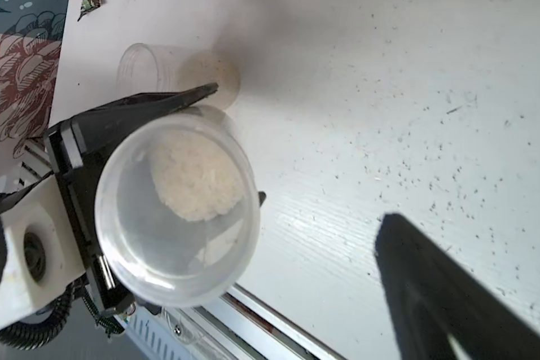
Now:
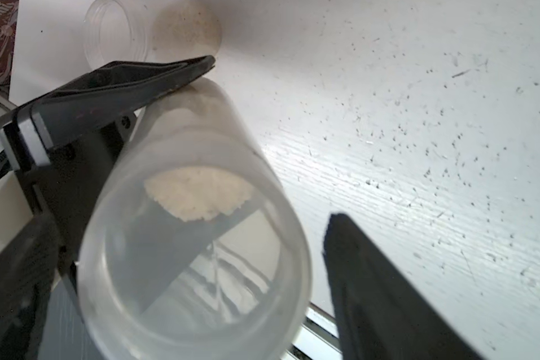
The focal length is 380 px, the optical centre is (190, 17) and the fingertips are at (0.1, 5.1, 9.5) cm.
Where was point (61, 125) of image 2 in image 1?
[93, 133]
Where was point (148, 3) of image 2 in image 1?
[173, 50]
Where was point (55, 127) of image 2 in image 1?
[89, 135]
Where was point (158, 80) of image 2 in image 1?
[170, 99]
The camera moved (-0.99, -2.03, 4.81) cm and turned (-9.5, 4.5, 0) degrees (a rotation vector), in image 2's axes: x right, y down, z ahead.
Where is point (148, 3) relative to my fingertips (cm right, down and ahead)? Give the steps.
Same point in image 1: (173, 50)
Lens distortion: small, but non-square pixels can throw off triangulation
Depth ≈ 32.2 cm
Right of the camera = (x - centre x) · depth / focal length = (148 - 190) · 32.2 / 380 = -3.6 cm
Down from the camera = (y - centre y) · depth / focal length = (3 - 17) · 32.2 / 380 = -1.2 cm
From the fingertips = (right, down, depth) - fingertips = (-3.6, -1.2, 32.2) - (0.1, 5.1, 9.5) = (-3.7, -6.3, 22.7) cm
If I closed now, would that point be between the fingertips? no
